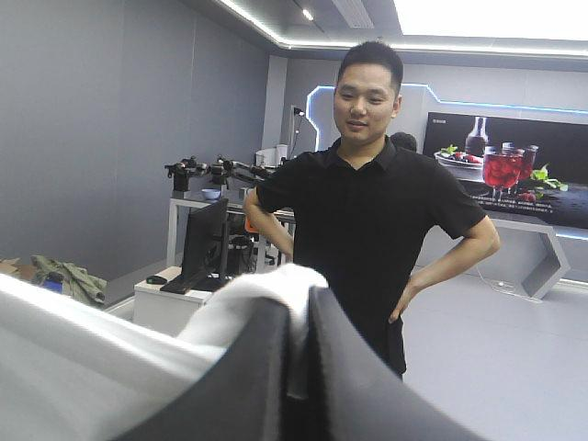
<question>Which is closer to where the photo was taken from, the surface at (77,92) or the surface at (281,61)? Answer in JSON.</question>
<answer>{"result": "surface at (77,92)"}</answer>
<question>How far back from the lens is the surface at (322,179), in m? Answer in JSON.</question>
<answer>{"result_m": 1.37}</answer>
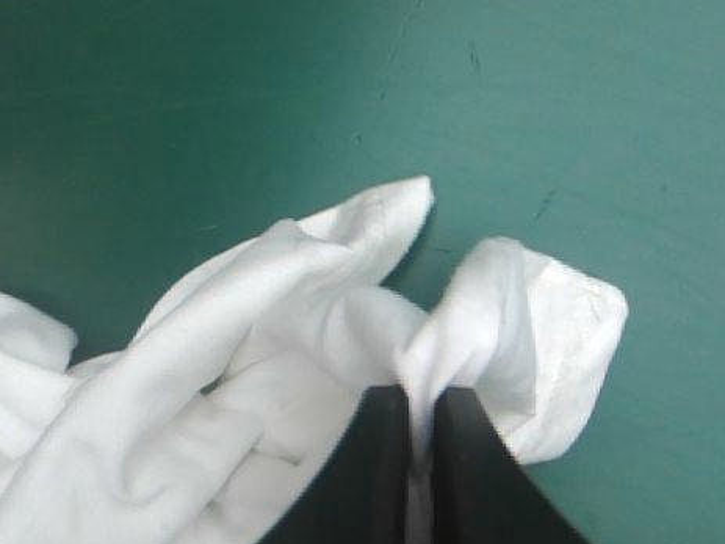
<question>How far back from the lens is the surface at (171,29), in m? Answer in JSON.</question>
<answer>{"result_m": 0.27}</answer>
